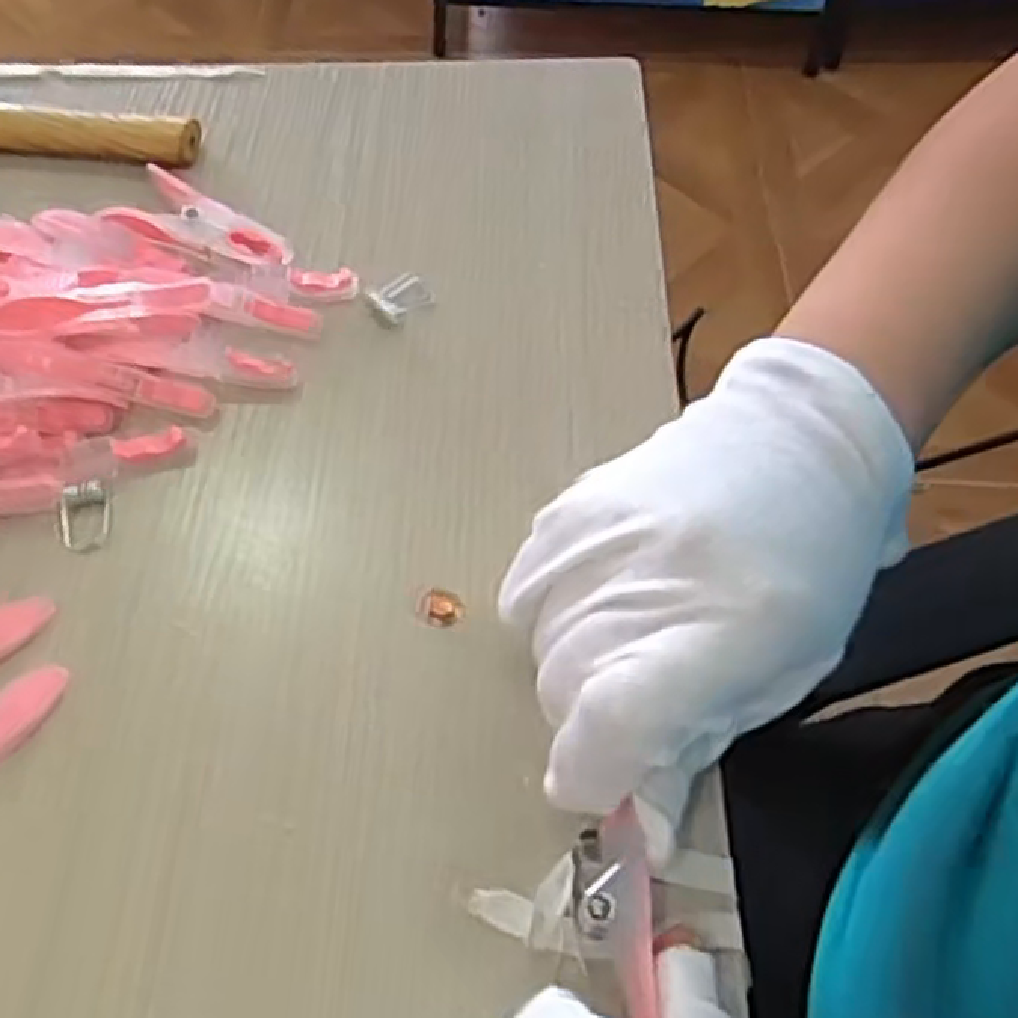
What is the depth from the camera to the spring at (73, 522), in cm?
33.4
